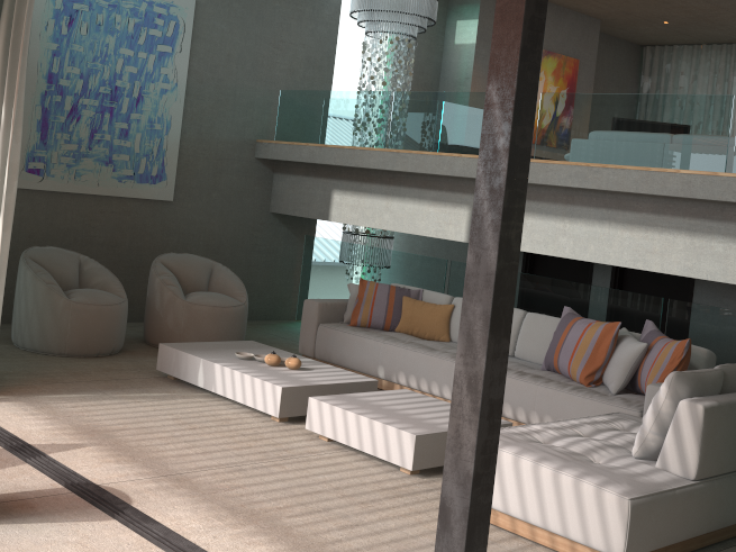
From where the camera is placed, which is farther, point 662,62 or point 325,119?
point 662,62

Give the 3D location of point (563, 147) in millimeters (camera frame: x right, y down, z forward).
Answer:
(1589, -1047, 8140)

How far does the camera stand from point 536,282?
903 cm

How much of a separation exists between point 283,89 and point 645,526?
7.19 metres

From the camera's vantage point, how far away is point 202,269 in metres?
9.13

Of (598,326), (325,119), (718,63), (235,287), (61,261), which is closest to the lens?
(598,326)

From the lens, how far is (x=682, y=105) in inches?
292

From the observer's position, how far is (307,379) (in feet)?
22.5

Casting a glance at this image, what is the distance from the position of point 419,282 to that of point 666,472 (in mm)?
5149

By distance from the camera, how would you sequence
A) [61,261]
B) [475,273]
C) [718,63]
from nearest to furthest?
1. [475,273]
2. [61,261]
3. [718,63]

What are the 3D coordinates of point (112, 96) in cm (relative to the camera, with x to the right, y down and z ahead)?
(-243, -171, 922)

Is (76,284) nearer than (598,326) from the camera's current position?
No

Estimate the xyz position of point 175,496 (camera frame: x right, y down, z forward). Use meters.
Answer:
(-0.94, 1.06, 4.90)

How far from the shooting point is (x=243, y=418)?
259 inches

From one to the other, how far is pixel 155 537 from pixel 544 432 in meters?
2.17

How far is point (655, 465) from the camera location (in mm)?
5113

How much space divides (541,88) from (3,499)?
10.0 m

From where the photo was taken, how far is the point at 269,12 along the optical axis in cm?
1043

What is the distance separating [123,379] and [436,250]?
4.95 metres

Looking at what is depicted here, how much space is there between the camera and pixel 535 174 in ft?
26.5

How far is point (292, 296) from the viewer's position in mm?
11277

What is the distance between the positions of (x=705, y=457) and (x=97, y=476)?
2974mm

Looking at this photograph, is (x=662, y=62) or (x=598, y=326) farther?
(x=662, y=62)
